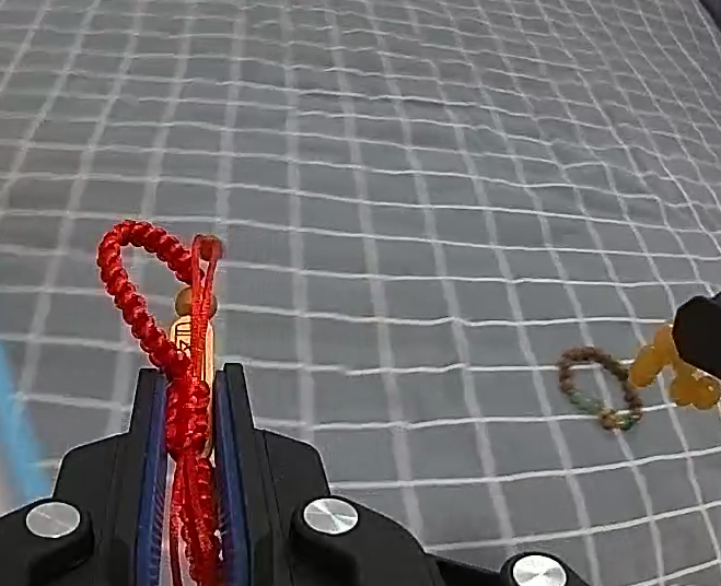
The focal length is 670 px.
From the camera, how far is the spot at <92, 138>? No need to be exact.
approximately 47 centimetres
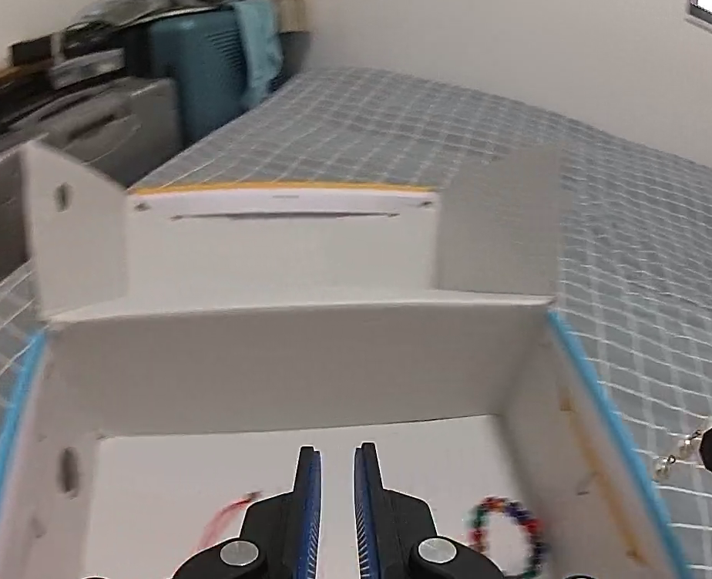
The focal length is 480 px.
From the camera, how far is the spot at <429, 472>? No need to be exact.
approximately 33 centimetres
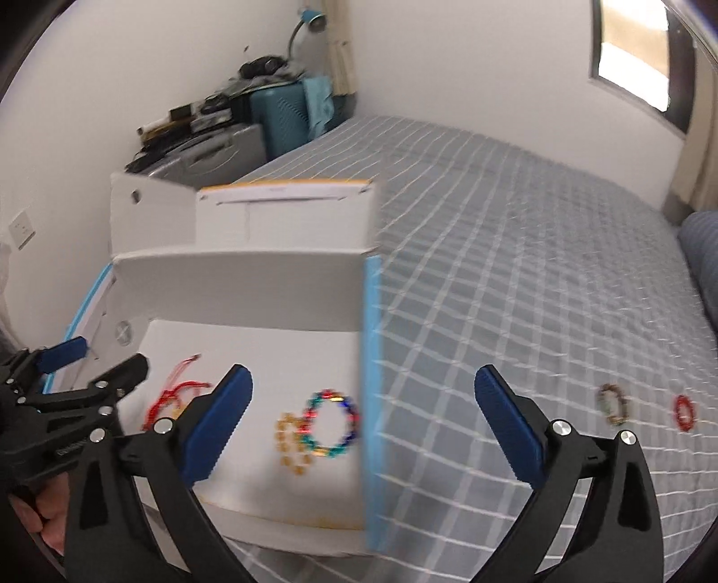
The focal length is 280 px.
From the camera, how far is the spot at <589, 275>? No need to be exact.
approximately 43 centimetres
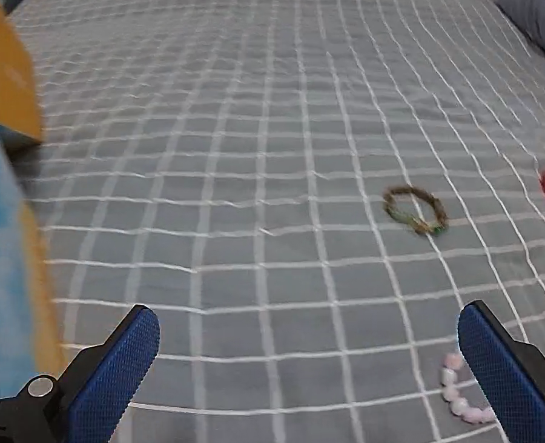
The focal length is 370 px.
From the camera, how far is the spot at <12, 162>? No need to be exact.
approximately 38 centimetres
